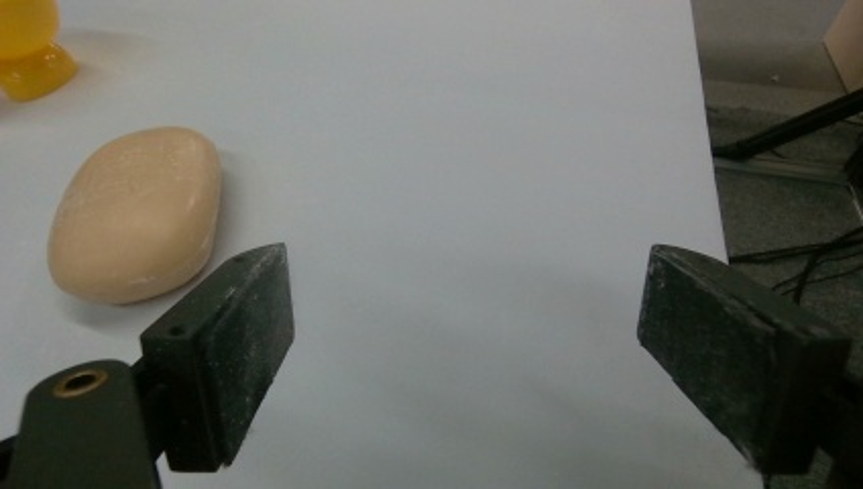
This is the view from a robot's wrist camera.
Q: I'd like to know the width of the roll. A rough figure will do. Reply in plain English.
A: 2 inches
